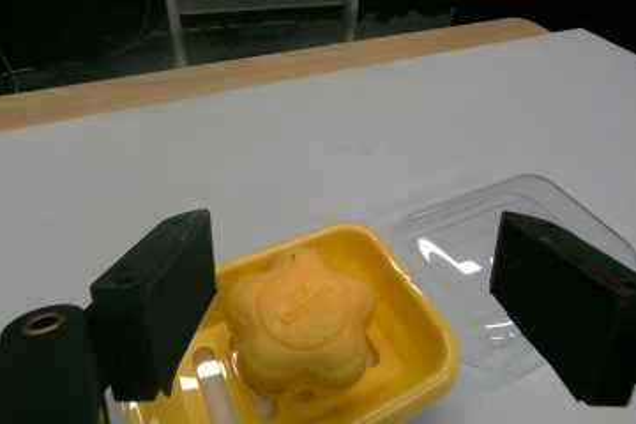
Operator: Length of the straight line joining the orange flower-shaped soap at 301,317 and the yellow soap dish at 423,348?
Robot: Approximately 0.060 meters.
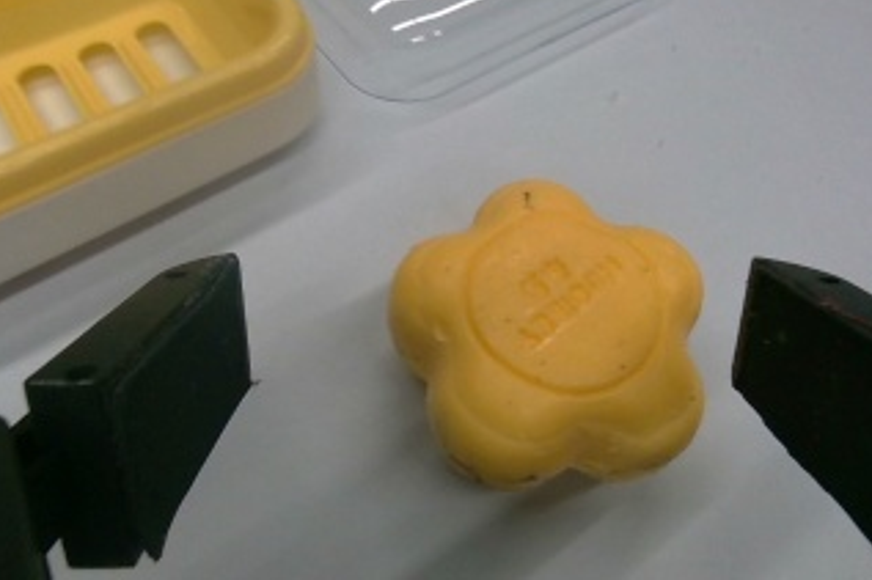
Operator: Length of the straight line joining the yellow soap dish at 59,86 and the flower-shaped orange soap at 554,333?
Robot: Approximately 0.158 meters.
